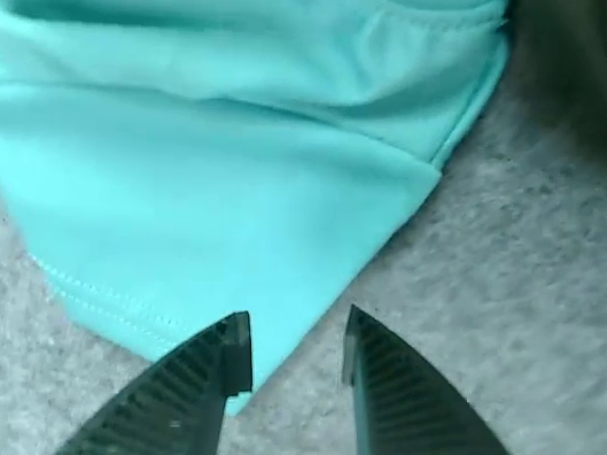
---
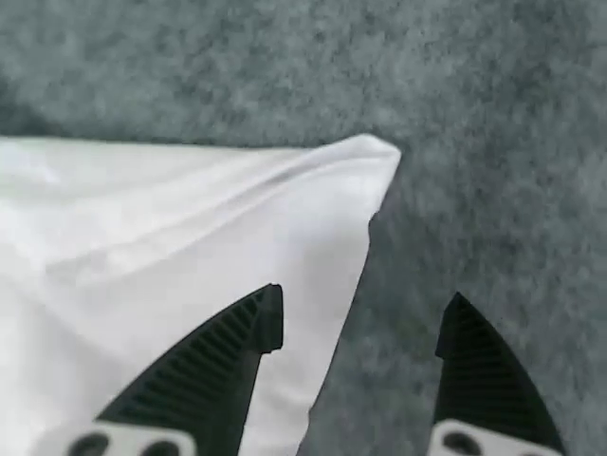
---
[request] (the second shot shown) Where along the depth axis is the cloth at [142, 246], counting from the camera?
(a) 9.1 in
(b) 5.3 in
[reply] (b) 5.3 in
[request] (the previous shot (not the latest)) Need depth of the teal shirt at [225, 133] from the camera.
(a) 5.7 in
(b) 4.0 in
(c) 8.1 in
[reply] (a) 5.7 in
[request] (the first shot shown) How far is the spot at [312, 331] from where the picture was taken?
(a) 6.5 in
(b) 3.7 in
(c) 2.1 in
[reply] (a) 6.5 in
